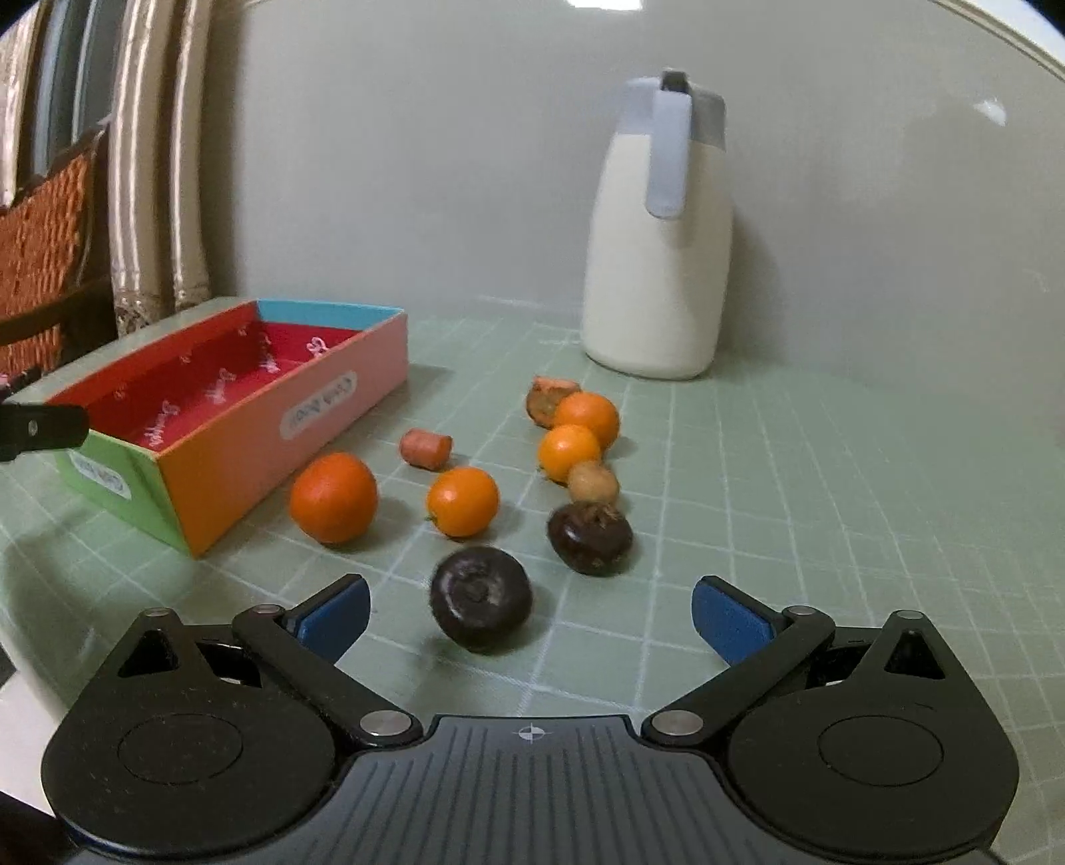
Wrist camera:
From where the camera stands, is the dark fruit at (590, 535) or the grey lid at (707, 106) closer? dark fruit
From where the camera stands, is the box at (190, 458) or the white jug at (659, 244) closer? box
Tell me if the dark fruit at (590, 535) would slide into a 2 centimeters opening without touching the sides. nope
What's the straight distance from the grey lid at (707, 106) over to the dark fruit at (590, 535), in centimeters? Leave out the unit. 35
